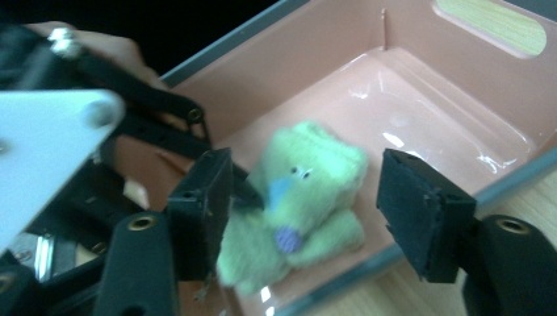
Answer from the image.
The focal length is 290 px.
the green glove at pixel (309, 171) camera depth: 17.8 cm
sensor-to-point at (117, 202) distance: 14.2 cm
farther of the point at (298, 285) and the point at (518, 178): the point at (298, 285)
sensor-to-point at (539, 200) distance: 17.3 cm
the green glove at pixel (309, 171)–the point at (298, 285) distance: 7.9 cm
the point at (535, 71)-the point at (287, 24) closer to camera: the point at (535, 71)
Euclidean distance the point at (535, 71) to the point at (117, 202): 23.9 cm
